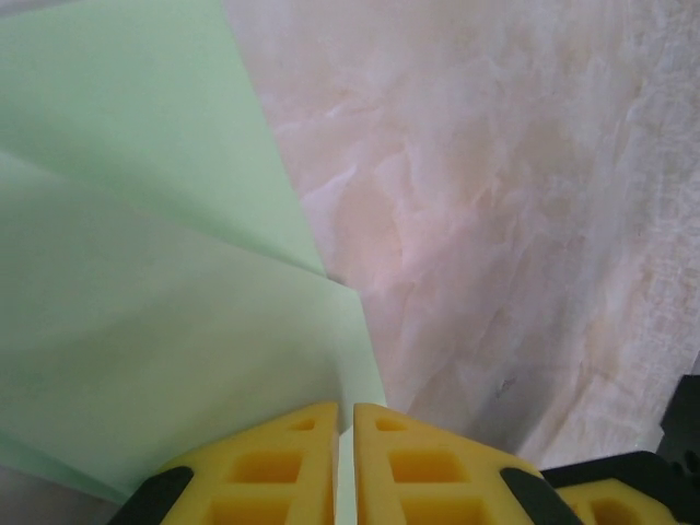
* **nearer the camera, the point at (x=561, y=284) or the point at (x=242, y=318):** the point at (x=242, y=318)
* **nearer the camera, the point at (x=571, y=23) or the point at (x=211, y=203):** the point at (x=211, y=203)
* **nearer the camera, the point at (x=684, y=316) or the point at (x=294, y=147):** the point at (x=294, y=147)
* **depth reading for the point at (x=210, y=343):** 7 cm
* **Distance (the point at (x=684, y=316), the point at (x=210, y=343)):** 41 cm
